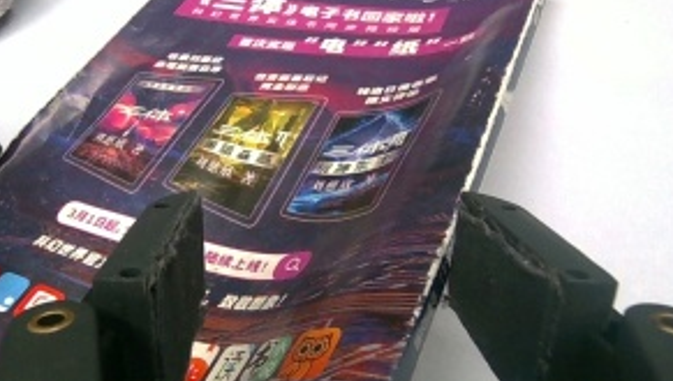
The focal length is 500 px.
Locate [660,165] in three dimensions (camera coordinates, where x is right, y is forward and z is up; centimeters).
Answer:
(11.2, 18.8, 0.9)

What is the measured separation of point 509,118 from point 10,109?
221 mm

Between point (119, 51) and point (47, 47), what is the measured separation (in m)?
0.058

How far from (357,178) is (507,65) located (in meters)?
0.069

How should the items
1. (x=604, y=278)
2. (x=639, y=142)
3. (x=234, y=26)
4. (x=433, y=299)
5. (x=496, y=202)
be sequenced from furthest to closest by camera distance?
(x=234, y=26) → (x=639, y=142) → (x=433, y=299) → (x=496, y=202) → (x=604, y=278)

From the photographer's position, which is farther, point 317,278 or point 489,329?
point 317,278

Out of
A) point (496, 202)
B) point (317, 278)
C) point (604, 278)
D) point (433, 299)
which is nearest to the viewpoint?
point (604, 278)

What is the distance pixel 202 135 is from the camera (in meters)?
0.195

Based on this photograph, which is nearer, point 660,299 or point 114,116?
point 660,299

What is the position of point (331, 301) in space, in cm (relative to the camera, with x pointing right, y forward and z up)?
(-0.2, 14.2, -3.1)

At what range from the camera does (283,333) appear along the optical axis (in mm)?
138

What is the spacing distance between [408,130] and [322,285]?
7.2cm

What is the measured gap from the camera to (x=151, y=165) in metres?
0.185

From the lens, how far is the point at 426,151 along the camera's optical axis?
17.6 centimetres

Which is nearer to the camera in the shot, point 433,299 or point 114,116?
point 433,299

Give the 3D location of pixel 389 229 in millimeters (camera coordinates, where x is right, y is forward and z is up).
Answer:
(16, 155, -12)

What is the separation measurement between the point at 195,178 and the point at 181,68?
72 millimetres

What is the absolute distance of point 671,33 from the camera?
24.1 cm

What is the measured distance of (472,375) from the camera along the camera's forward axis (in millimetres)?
137

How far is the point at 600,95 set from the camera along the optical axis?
214 mm

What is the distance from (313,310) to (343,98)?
0.097 m

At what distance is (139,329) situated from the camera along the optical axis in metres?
0.071

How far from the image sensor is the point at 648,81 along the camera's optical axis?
21.9cm
